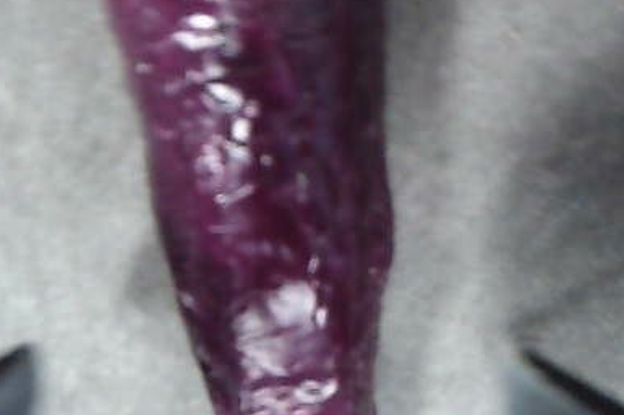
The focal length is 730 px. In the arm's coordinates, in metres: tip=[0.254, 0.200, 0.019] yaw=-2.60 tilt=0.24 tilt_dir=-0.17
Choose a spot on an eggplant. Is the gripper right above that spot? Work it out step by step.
Eggplant: at (255, 158)
Spot straight below the gripper: (276, 360)
Offset right in the image ≈ 0.001 m
Offset up in the image ≈ 0.040 m
Image right, in the arm's axes = (cos(yaw), sin(yaw)) = (cos(-2.60), sin(-2.60)) = (-0.857, -0.516)
Image up, in the arm's axes = (-sin(yaw), cos(yaw)) = (0.516, -0.857)
Move = offset right × image right + offset up × image up = 0.001 × (-0.857, -0.516) + 0.040 × (0.516, -0.857) = (0.020, -0.035) m
New position = tip + move = (0.254, 0.200) + (0.020, -0.035) = (0.274, 0.165) m
Length of the move = √(0.020² + (-0.035)²) = 0.040 m
Lined up (within 0.02 m)? 0.040 ≥ 0.02, so no
